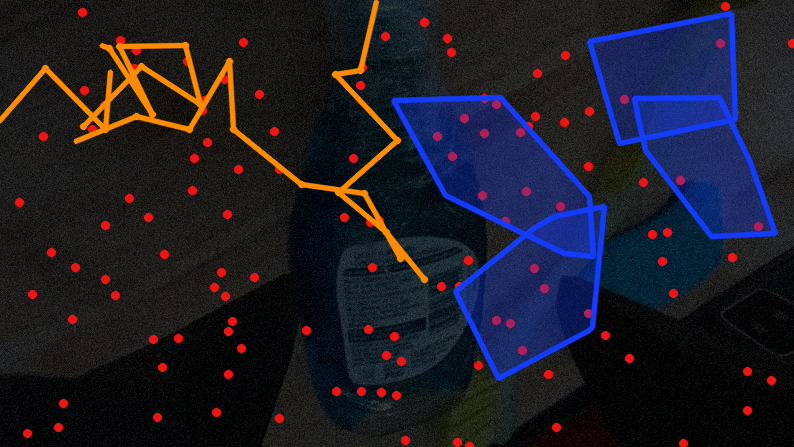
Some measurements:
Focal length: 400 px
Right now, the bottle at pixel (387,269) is 2.3 cm from the gripper tips.
